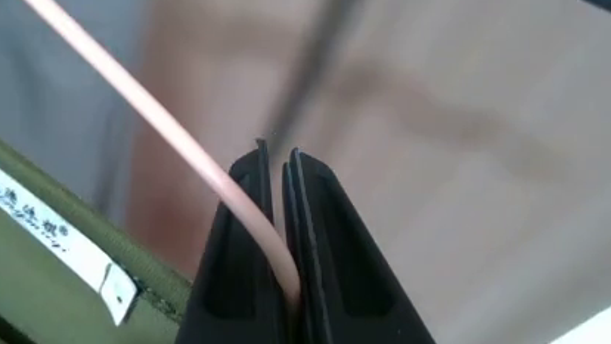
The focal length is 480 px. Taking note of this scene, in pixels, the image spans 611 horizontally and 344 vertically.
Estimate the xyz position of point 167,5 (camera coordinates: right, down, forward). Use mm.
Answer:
(-163, -196, 550)

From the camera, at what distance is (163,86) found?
2.080 feet

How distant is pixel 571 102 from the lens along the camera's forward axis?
660 millimetres

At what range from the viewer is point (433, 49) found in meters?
0.59

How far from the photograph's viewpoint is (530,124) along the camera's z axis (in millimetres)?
684

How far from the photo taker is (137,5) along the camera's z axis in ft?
1.80

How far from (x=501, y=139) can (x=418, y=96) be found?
0.475 ft

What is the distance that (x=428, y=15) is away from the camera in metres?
0.56

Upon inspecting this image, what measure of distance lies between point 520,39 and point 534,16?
2.8 centimetres

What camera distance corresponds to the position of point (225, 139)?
707 mm

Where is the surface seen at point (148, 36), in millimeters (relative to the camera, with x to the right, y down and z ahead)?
(-196, -169, 579)

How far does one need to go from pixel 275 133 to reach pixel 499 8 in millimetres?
311

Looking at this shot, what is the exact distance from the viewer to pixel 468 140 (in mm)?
700

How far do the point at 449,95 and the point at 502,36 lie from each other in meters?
0.09

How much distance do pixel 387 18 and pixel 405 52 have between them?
2.06 inches

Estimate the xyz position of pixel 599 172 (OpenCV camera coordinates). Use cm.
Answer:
(41.8, 0.1, 74.4)

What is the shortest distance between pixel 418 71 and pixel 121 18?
36.8 centimetres

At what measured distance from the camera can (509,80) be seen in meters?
0.63
